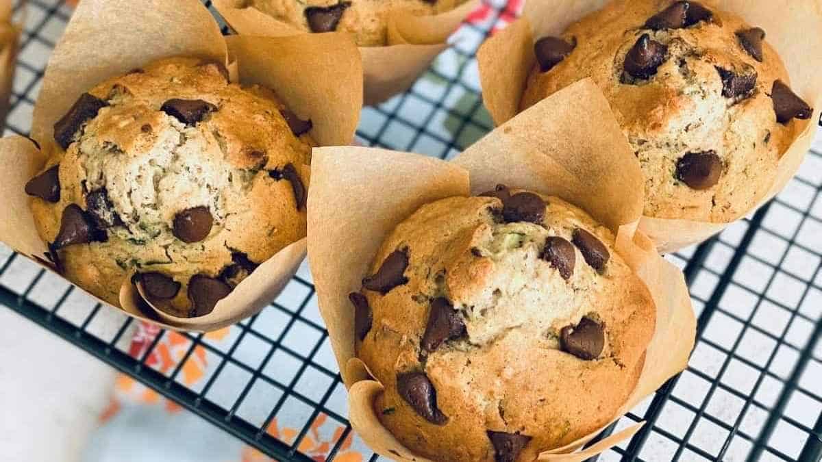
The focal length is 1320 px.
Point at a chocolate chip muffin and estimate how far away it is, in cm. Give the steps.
Pixel: (500, 326)
Opposite edges: (357, 351), (653, 304)
Span in pixels = sqrt((653 - 357)^2 + (351 - 304)^2) = 300 px
Real span: about 6.8 cm
Distance from the camera = focal length * real span / span in pixels = 1320 * 6.8 / 300 = 29.9 cm
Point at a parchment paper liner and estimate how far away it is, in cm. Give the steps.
Pixel: (486, 164)
Opposite edges: (308, 240), (637, 217)
Span in pixels = sqrt((637 - 308)^2 + (240 - 217)^2) = 330 px
Real span: about 8.0 cm
Distance from the camera = focal length * real span / span in pixels = 1320 * 8.0 / 330 = 32.0 cm
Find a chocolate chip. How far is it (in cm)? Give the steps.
Pixel: (77, 118)
Opposite edges: (56, 140), (96, 97)
Span in pixels = sqrt((96 - 56)^2 + (140 - 97)^2) = 59 px
Real span: about 1.5 cm
Distance from the camera = focal length * real span / span in pixels = 1320 * 1.5 / 59 = 33.6 cm
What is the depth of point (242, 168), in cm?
32.2
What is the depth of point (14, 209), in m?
0.33
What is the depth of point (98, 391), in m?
0.41
